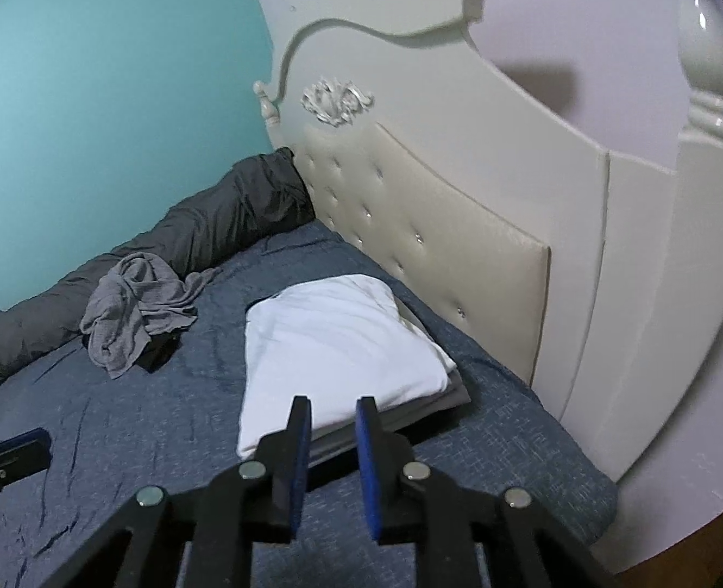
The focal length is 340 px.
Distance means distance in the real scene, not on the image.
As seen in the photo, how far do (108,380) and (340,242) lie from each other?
77.2cm

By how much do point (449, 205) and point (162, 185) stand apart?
1.229 meters

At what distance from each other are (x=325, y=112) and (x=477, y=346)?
0.577m

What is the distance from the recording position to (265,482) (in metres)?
0.074

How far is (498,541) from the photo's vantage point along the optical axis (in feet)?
0.199

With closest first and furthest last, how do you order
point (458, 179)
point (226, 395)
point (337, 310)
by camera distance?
1. point (458, 179)
2. point (337, 310)
3. point (226, 395)

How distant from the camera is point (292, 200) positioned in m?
1.048

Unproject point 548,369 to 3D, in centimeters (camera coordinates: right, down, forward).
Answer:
(25.1, 9.3, 38.9)

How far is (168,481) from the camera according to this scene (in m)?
0.435

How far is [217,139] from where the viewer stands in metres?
1.185

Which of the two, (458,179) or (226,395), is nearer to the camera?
(458,179)

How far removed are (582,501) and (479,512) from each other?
331mm

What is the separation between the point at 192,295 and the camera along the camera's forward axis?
966 mm

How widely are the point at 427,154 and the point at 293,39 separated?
48.4 centimetres

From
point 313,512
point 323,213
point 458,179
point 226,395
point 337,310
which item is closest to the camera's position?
point 313,512

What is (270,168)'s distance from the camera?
1.042 meters

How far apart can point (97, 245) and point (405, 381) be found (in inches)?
57.31

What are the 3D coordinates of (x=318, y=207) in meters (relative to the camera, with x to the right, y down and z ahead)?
(-0.137, -0.281, 1.062)

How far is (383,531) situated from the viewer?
0.213ft

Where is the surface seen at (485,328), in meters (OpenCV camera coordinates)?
(0.186, 0.048, 0.477)

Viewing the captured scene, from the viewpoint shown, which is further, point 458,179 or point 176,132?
point 176,132

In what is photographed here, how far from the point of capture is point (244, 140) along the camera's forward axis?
1233mm

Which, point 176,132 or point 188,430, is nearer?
point 188,430
